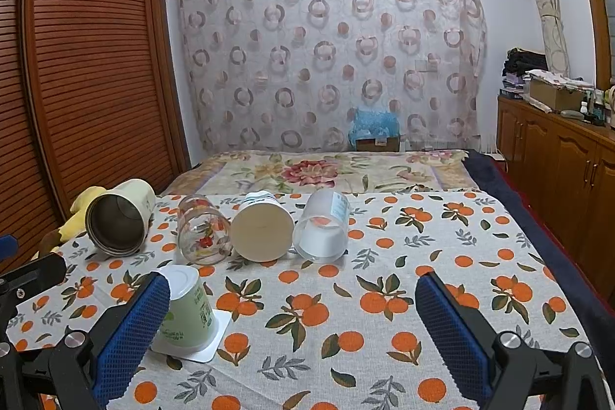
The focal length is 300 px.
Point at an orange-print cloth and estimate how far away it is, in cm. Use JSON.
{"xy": [328, 391], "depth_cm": 17.8}
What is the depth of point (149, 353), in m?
0.22
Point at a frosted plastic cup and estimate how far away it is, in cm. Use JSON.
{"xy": [322, 227], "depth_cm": 31.0}
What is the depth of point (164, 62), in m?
1.44
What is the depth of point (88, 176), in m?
0.93
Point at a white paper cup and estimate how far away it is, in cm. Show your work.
Location: (262, 227)
Edge pixels: (236, 214), (291, 242)
Size in the image = √((291 − 236)² + (242 − 214)²) = 62 px
Actual size ≈ 6.8 cm
Distance from the camera = focal length × actual size / size in the image = 300 × 6.8 / 62 = 32.9 cm
